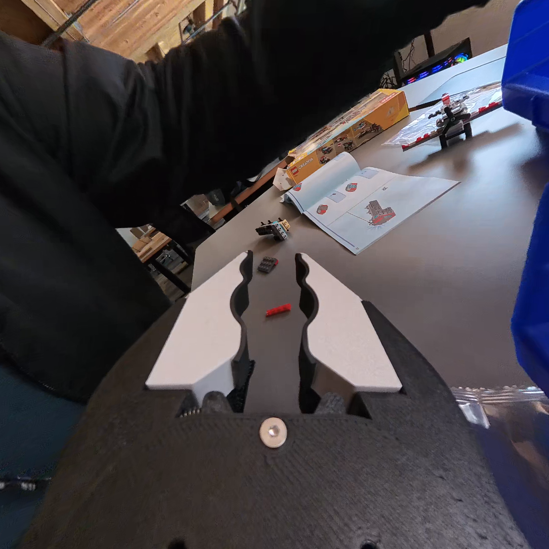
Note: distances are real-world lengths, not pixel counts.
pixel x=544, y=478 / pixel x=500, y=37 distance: 329.8 centimetres
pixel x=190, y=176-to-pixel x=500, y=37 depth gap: 166.6 centimetres
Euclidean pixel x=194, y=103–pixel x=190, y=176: 7.1 centimetres
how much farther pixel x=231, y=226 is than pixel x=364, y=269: 44.0 centimetres
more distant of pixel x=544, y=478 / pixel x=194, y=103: pixel x=194, y=103
